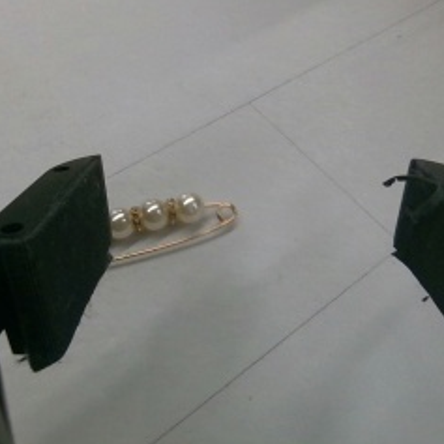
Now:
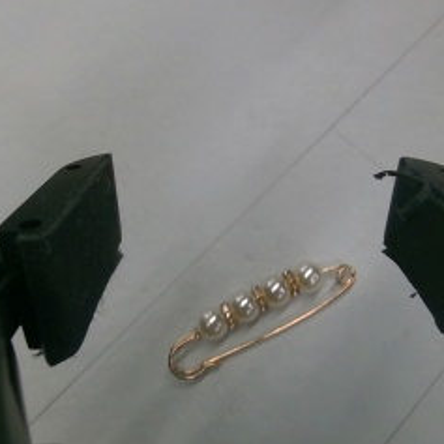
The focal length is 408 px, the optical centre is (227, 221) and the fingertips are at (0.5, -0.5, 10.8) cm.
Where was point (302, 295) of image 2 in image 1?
[183, 224]
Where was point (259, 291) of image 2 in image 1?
[138, 210]
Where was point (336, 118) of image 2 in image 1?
[254, 97]
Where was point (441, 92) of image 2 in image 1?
[356, 90]
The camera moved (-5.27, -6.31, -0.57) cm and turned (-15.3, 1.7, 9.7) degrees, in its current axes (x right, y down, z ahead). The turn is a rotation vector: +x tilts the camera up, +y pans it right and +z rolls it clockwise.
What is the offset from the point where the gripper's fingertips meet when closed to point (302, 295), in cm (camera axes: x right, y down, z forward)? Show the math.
Match in image 1: (183, 224)
Lens distortion: small
Without the rotation = (183, 224) rotated by (15.3, -1.7, -9.7) degrees = (161, 122)
Disparity in y = 122 - 295 = -173 px
Pixels from centre = 122 - 221 = -99 px
Depth = (focal length * move down - pixels from centre * move ahead) / disparity = (408 * (-6.31) - (-99) * (-0.57)) / (-173) = (-2574.48 - 56.43) / (-173) = -2630.91 / (-173) = 15.2 cm
Right of the camera = (x - centre x) * depth / focal length = (302 - 227) * 15.2 / 408 = 2.8 cm
Down from the camera = (y - centre y) * depth / focal length = (295 - 221) * 15.2 / 408 = 2.8 cm
Offset = (right, down, depth) - fingertips = (2.8, 2.8, 15.2) - (0.5, -0.5, 10.8) = (2.3, 3.3, 4.4) cm
Would the fingertips close on that exact spot? no
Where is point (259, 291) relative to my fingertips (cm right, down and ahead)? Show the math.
Match in image 1: (138, 210)
Lens distortion: small
Without the rotation = (138, 210) rotated by (15.3, -1.7, -9.7) degrees = (111, 115)
Disparity in y = 115 - 291 = -176 px
Pixels from centre = 115 - 221 = -106 px
Depth = (focal length * move down - pixels from centre * move ahead) / disparity = (408 * (-6.31) - (-106) * (-0.57)) / (-176) = (-2574.48 - 60.42) / (-176) = -2634.9 / (-176) = 15.0 cm
Right of the camera = (x - centre x) * depth / focal length = (259 - 227) * 15.0 / 408 = 1.2 cm
Down from the camera = (y - centre y) * depth / focal length = (291 - 221) * 15.0 / 408 = 2.6 cm
Offset = (right, down, depth) - fingertips = (1.2, 2.6, 15.0) - (0.5, -0.5, 10.8) = (0.7, 3.1, 4.2) cm
Would the fingertips close on that exact spot? no
